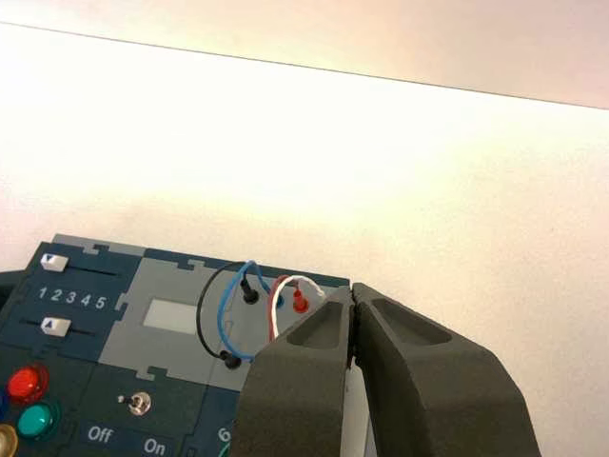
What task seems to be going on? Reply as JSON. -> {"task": "operating or handling cables on a control panel", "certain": false}
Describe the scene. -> A dark gripper reaches in from the bottom of the view over a pale, brightly lit surface. At the lower left is a dark blue and grey panel with sliders, coloured buttons, a toggle switch and several looping cables.
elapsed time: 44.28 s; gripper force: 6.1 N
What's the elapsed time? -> 44.28 s
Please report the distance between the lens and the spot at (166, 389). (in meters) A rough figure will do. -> 0.33 m
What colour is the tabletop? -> White
